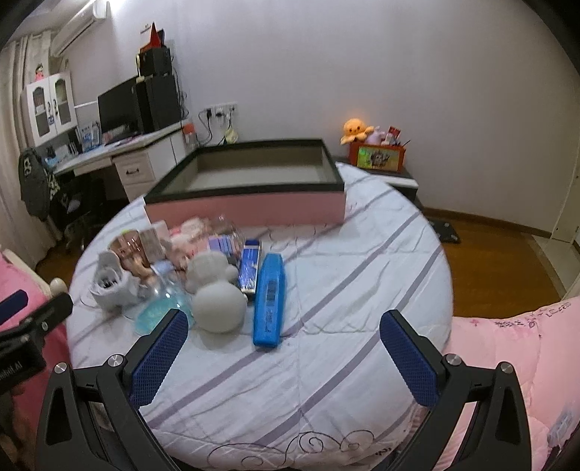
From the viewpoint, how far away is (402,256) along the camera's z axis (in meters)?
0.246

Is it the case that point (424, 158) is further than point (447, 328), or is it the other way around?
point (424, 158)

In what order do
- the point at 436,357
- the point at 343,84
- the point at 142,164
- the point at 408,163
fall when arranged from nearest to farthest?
the point at 436,357 → the point at 142,164 → the point at 343,84 → the point at 408,163

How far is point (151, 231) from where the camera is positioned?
0.225 metres

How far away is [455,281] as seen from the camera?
1064mm

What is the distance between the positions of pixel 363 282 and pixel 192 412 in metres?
0.194

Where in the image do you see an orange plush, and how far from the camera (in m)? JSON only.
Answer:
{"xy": [356, 129], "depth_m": 1.182}

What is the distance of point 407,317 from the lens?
181 mm

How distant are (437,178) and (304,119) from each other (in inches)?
41.32

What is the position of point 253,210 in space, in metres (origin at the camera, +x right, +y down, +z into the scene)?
(-0.047, -0.032, 0.292)

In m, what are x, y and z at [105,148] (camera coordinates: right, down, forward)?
(-1.299, -0.646, 1.158)

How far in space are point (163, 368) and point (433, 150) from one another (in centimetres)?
175.6

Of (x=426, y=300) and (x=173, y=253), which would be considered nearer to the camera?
(x=426, y=300)

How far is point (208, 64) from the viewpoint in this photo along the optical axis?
3.758ft

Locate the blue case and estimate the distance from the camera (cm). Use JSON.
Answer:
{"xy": [269, 299], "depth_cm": 19.4}

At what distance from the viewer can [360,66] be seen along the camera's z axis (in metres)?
1.077

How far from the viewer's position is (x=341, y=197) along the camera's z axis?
0.280 meters

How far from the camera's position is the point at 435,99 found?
3.573ft

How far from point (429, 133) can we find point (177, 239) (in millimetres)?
1639

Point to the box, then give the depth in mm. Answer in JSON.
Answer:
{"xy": [250, 200], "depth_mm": 283}
